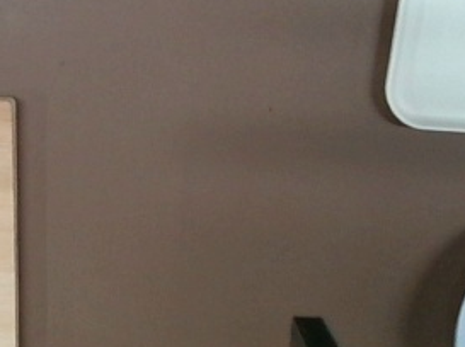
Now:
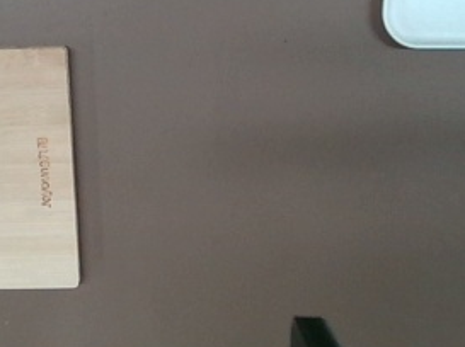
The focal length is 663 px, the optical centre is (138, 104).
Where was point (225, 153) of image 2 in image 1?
[192, 231]
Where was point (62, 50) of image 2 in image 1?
[8, 103]
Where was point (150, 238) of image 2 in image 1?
[101, 320]
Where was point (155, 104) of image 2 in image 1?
[115, 171]
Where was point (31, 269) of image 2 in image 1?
out of view
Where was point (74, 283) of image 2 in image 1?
out of view
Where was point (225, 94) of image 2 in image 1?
[197, 165]
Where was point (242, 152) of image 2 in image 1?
[212, 231]
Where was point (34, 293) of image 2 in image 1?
out of view
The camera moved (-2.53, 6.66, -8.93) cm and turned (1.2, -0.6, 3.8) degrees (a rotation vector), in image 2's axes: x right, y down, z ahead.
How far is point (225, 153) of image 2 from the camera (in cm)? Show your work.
Same point in image 1: (192, 231)
Lens distortion: small
With the camera's turn undone = (192, 231) rotated by (-1.2, 0.6, -3.8) degrees = (208, 241)
Parallax in y = 241 − 153 = 88 px
Pixels from centre = 241 − 104 = 137 px
Depth = (focal length × move down − pixels from centre × move ahead) ÷ parallax = (663 × 6.66 − 137 × (-8.93)) ÷ 88 = (4415.58 − (-1223.41)) ÷ 88 = 5638.99 ÷ 88 = 64.1 cm
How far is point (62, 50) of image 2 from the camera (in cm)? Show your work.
Same point in image 1: (8, 103)
Lens distortion: small
With the camera's turn undone = (8, 103) rotated by (-1.2, 0.6, -3.8) degrees = (16, 125)
Parallax in y = 125 − 50 = 75 px
Pixels from centre = 125 − 104 = 21 px
Depth = (focal length × move down − pixels from centre × move ahead) ÷ parallax = (663 × 6.66 − 21 × (-8.93)) ÷ 75 = (4415.58 − (-187.53)) ÷ 75 = 4603.11 ÷ 75 = 61.4 cm
